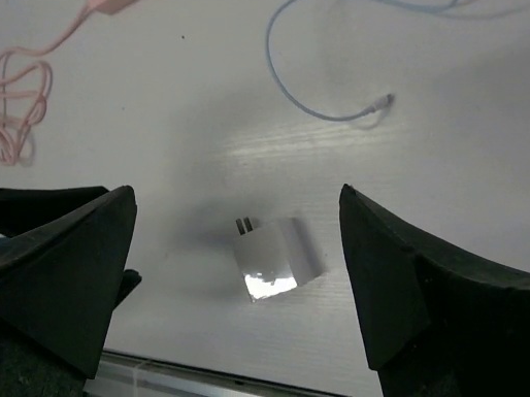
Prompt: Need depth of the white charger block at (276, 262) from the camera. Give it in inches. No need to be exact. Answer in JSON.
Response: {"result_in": 13}

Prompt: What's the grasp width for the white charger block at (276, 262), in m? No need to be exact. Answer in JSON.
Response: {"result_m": 0.06}

